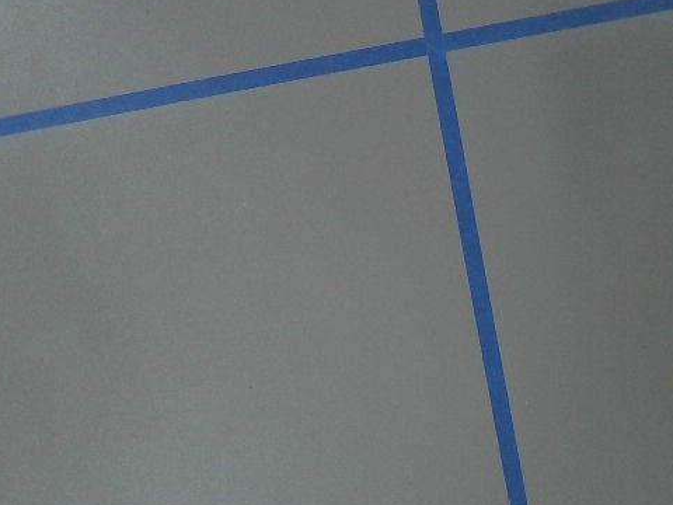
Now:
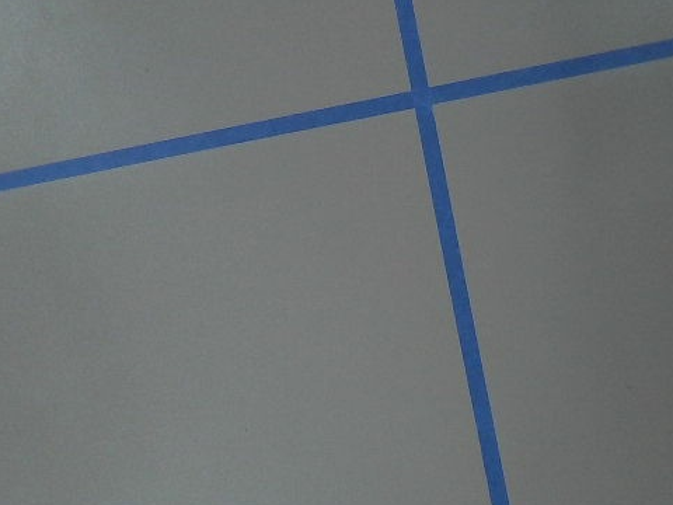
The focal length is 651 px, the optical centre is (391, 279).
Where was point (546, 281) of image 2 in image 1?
[561, 236]
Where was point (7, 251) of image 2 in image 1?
[2, 201]
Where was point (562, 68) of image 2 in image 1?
[581, 14]
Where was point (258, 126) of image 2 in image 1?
[264, 73]
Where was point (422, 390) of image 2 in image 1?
[432, 348]
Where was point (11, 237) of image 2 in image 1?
[6, 186]
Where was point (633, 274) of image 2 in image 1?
[651, 230]
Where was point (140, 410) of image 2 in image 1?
[140, 366]
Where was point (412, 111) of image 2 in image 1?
[425, 58]
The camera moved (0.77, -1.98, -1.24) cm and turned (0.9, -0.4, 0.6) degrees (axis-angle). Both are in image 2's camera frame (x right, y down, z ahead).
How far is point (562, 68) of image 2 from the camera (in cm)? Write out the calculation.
Match in image 1: (581, 14)
Lens distortion: small
With the camera's turn undone = (581, 14) rotated by (-0.9, 0.4, -0.6) degrees = (582, 23)
Disparity in y = 23 - 68 = -45 px
Pixels from centre = 23 - 279 = -256 px
Depth = (focal length × move down - pixels from centre × move ahead) / disparity = (651 × (-1.98) - (-256) × (-1.24)) / (-45) = (-1288.98 - 317.44) / (-45) = -1606.42 / (-45) = 35.7 cm
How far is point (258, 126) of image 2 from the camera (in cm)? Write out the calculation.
Match in image 1: (264, 73)
Lens distortion: small
With the camera's turn undone = (264, 73) rotated by (-0.9, 0.4, -0.6) degrees = (267, 86)
Disparity in y = 86 - 126 = -40 px
Pixels from centre = 86 - 279 = -193 px
Depth = (focal length × move down - pixels from centre × move ahead) / disparity = (651 × (-1.98) - (-193) × (-1.24)) / (-40) = (-1288.98 - 239.32) / (-40) = -1528.3 / (-40) = 38.2 cm
